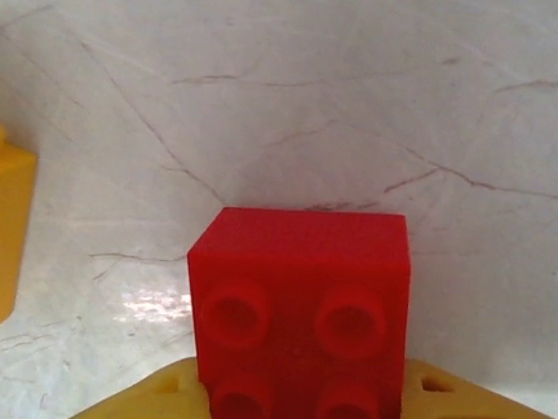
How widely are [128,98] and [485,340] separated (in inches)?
3.09

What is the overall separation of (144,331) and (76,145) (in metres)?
0.040

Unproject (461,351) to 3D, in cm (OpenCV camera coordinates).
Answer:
(3.5, 2.7, 9.5)

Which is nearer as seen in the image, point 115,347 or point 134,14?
point 134,14

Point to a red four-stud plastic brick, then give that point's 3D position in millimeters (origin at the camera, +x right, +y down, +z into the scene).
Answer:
(301,304), at (3, 14, 73)

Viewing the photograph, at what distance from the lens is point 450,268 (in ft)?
0.295

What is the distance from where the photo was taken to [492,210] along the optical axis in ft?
0.279

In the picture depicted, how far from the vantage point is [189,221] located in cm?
9.6

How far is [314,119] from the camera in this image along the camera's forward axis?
8.5 cm

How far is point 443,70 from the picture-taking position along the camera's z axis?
79 mm

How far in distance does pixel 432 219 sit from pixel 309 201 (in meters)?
0.022

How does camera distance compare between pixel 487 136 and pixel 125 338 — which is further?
pixel 125 338

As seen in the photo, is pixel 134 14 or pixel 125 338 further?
pixel 125 338

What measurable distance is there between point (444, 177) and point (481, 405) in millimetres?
36

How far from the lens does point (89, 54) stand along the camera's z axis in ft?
0.289

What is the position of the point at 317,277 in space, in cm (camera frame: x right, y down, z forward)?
(0.5, 1.0, 7.2)

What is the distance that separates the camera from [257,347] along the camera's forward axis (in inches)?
3.02

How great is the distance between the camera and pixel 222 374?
0.260 feet
